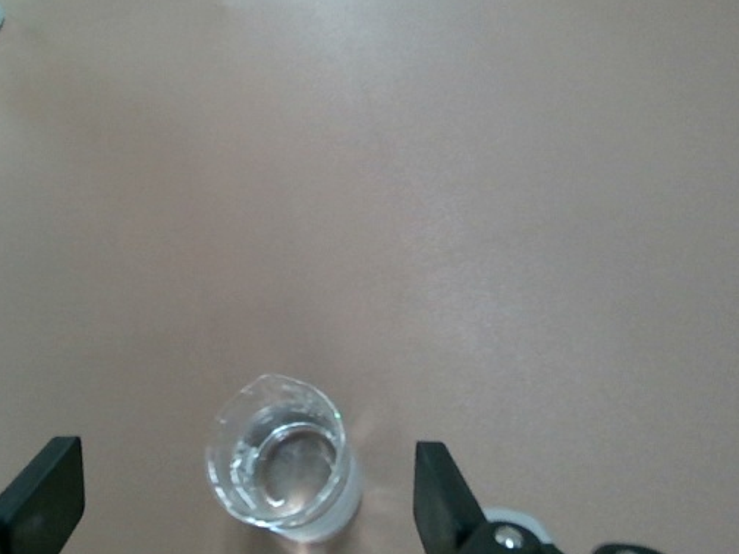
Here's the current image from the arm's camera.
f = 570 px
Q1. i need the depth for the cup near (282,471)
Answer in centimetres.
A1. 24.0cm.

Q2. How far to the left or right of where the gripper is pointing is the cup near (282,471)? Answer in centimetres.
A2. 0.8cm right.

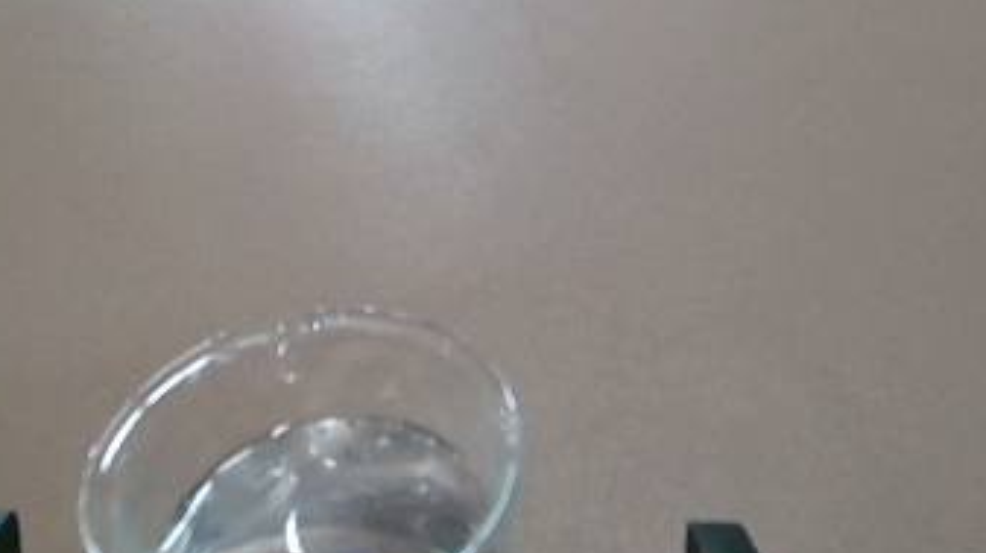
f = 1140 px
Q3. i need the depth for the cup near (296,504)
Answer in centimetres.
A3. 15.4cm.

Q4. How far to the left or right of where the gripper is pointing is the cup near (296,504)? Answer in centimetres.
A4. 0.8cm left.

